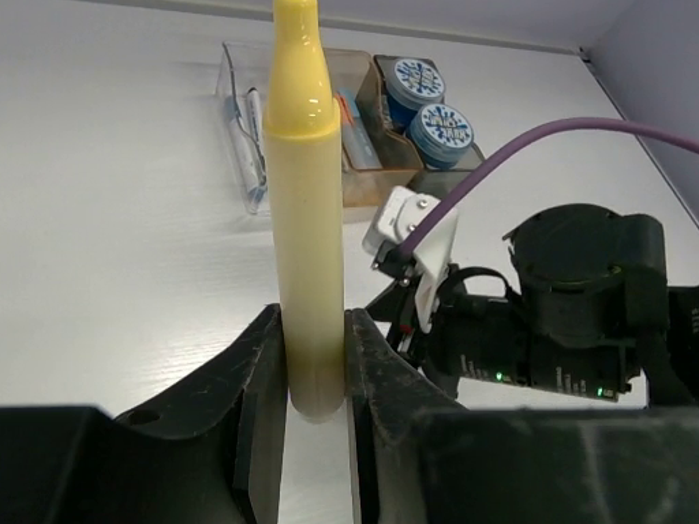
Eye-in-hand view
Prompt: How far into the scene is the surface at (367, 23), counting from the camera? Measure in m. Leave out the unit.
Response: 0.727

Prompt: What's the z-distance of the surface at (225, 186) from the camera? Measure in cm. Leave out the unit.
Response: 49.0

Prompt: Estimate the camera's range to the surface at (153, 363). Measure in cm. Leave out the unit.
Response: 38.5

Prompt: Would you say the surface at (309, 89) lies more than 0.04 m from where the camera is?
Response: Yes

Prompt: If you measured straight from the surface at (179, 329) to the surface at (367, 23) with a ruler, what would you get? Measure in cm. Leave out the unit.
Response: 52.0

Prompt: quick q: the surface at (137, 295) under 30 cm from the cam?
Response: No

